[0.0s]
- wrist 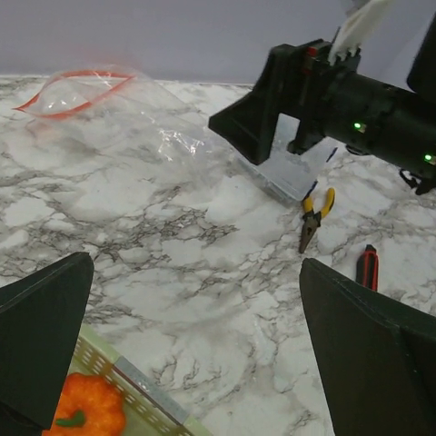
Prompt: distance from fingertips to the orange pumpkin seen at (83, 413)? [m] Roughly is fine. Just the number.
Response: 0.24

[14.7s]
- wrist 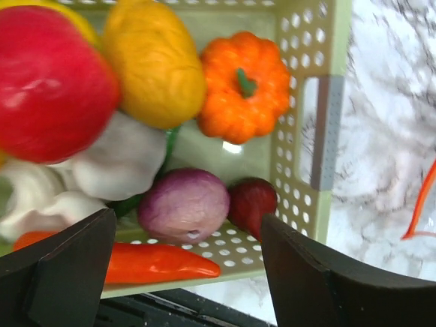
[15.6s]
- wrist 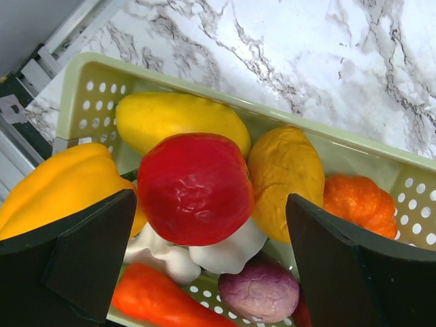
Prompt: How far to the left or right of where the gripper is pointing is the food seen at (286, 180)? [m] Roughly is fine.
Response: right 0.05

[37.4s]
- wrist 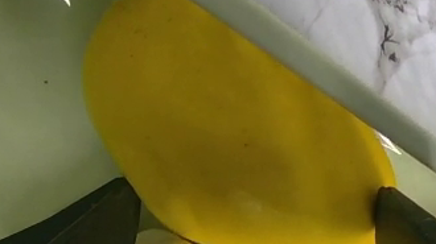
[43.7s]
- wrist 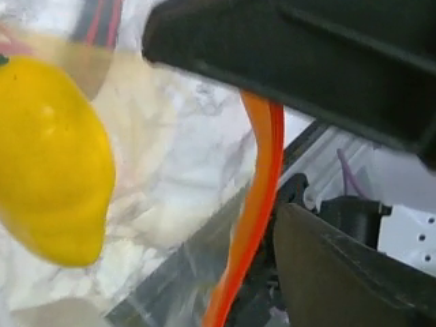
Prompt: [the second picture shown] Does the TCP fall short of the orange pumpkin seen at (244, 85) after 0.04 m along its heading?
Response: Yes.

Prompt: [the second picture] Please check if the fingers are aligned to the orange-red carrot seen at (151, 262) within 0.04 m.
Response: No.

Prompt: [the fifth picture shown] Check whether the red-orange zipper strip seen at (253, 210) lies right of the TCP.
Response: Yes.

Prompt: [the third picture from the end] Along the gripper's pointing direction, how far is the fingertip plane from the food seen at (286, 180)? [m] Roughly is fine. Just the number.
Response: 0.03

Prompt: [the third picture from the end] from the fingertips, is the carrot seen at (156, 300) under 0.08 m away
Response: No.

